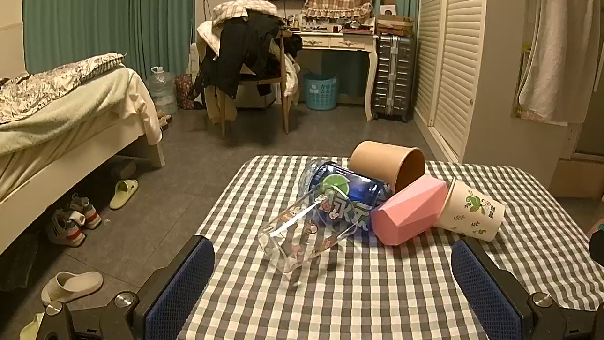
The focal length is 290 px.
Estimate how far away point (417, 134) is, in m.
2.126
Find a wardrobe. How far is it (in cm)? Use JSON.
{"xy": [451, 7], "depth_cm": 156.1}
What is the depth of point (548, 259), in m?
0.284
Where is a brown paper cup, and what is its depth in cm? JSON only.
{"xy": [393, 164], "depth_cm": 37.3}
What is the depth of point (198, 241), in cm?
9.7
